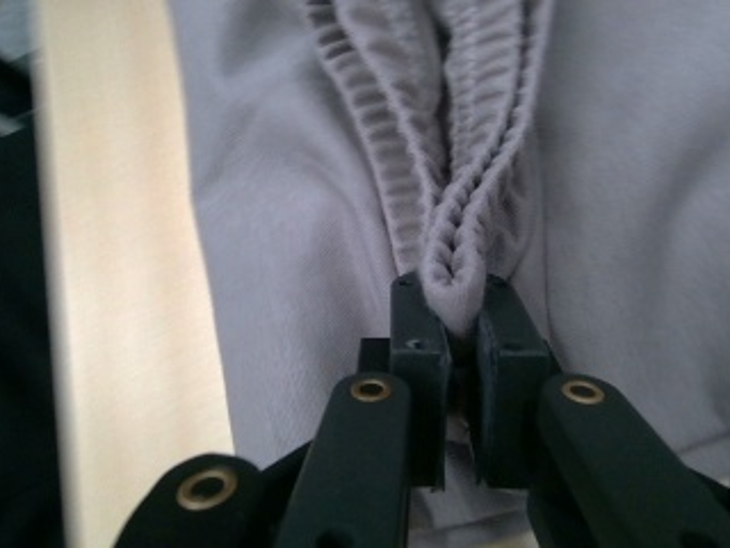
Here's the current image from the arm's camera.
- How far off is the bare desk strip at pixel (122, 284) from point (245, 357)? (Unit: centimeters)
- 6.6 centimeters.
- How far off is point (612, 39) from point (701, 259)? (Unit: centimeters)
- 5.9 centimeters.
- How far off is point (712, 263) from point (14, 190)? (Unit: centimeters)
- 32.0 centimeters.
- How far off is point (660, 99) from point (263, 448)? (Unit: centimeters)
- 10.8 centimeters.
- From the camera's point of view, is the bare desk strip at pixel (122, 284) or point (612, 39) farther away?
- The bare desk strip at pixel (122, 284).
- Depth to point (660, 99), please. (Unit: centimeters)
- 10.0 centimeters.
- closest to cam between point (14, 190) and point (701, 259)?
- Point (701, 259).
